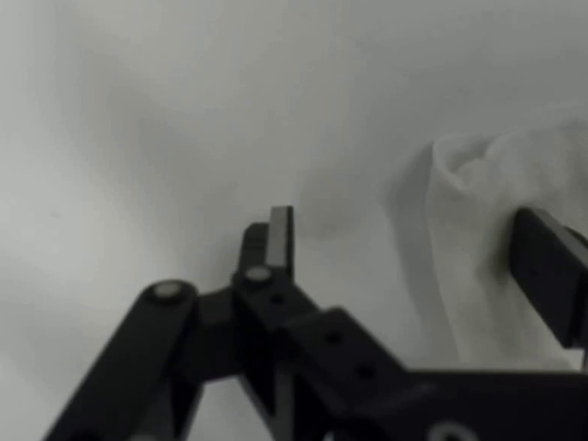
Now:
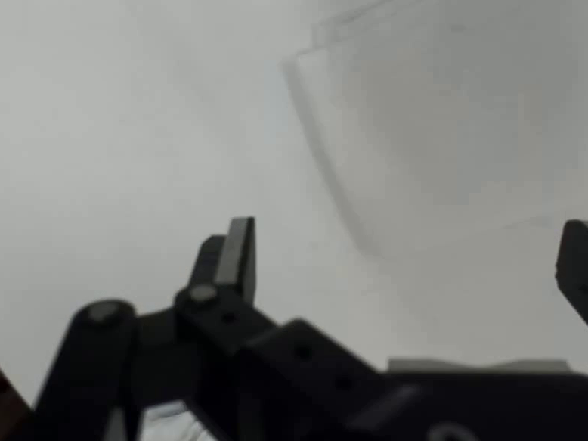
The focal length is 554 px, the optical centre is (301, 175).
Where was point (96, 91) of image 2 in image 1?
[155, 150]
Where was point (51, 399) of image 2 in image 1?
on the gripper
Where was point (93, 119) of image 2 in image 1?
[146, 219]
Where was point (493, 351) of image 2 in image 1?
out of view
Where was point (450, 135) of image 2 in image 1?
out of view
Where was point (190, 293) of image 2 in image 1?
on the gripper
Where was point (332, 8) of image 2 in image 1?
out of view
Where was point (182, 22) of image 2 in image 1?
out of view
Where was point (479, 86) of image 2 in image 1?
out of view
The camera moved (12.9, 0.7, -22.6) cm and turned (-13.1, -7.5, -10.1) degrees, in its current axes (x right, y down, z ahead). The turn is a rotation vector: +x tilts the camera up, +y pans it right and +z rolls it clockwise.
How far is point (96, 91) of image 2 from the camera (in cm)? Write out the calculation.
In image 1: (155, 150)
Lens distortion: small
Without the rotation = (155, 150) rotated by (13.1, 7.5, 10.1) degrees = (244, 3)
Shift in x = 244 − 96 = 148 px
Pixels from centre = 244 − 301 = -57 px
Depth = (focal length × move right − pixels from centre × move ahead) ÷ shift = (554 × 12.9 − (-57) × (-22.6)) ÷ 148 = (7146.6 − 1288.2) ÷ 148 = 5858.4 ÷ 148 = 39.6 cm
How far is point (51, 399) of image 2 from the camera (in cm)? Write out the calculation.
In image 1: it moves with the camera, so can't triangulate
Depth by eye ≈ 8.6 cm
